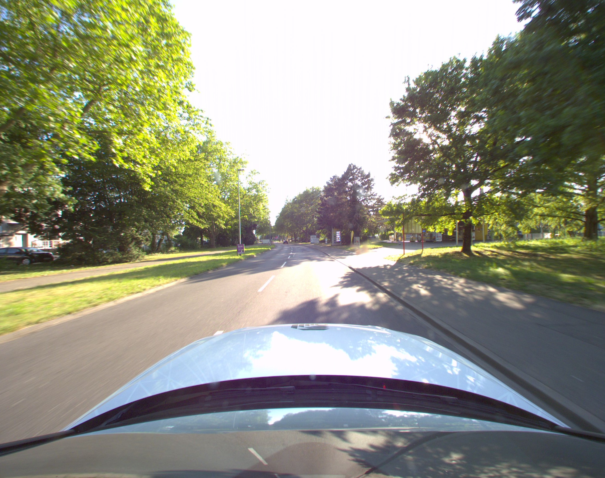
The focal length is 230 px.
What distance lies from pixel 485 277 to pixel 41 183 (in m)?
21.4

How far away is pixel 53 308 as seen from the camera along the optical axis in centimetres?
505

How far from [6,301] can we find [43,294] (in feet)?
2.43

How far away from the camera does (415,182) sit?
12.8 m

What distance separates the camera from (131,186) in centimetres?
2245

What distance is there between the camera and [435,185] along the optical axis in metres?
12.9

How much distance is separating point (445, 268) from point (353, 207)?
96.3ft

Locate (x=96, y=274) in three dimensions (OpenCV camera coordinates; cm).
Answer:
(-1019, 175, 1096)

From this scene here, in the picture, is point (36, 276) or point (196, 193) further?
point (196, 193)

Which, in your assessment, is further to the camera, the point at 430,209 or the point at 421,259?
the point at 430,209

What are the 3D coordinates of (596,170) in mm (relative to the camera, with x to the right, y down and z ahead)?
(10203, -2324, 7965)

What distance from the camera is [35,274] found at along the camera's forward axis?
11.9 metres

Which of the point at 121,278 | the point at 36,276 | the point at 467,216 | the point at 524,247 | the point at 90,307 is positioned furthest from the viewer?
the point at 524,247

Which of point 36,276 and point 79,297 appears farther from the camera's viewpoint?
point 36,276

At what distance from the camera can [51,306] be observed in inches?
204

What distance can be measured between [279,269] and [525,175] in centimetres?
1402

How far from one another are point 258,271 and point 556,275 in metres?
10.7

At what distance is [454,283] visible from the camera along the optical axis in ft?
22.2

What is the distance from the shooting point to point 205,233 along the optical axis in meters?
43.2

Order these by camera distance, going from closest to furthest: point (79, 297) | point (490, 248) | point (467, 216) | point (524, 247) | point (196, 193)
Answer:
point (79, 297), point (467, 216), point (524, 247), point (490, 248), point (196, 193)

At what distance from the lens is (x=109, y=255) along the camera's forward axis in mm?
17631

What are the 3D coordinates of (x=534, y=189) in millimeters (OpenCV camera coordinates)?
(11205, -2358, 11154)

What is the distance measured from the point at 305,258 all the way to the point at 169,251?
2414 cm
